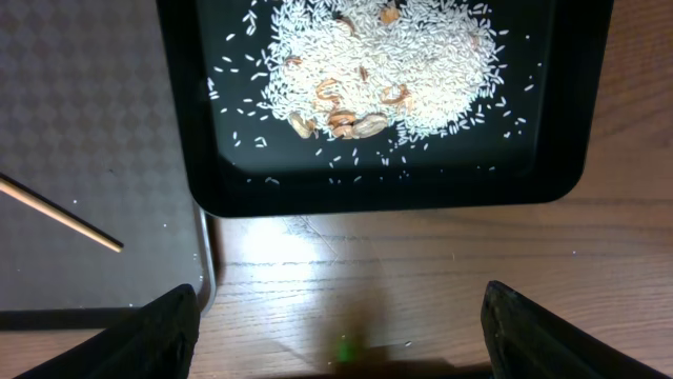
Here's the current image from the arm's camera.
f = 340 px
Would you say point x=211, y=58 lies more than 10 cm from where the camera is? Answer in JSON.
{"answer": true}
